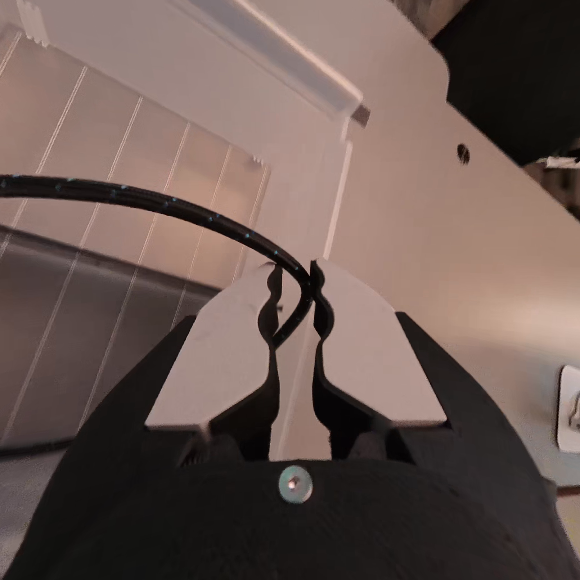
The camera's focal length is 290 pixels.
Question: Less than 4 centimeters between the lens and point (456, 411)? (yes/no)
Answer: no

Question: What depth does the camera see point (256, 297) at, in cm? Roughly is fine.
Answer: 10 centimeters

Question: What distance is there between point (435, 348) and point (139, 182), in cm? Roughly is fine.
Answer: 22 centimeters

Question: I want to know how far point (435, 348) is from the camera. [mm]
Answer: 81 millimeters

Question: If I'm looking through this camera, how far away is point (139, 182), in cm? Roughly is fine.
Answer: 21 centimeters

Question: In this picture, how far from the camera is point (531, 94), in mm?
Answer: 540 millimeters

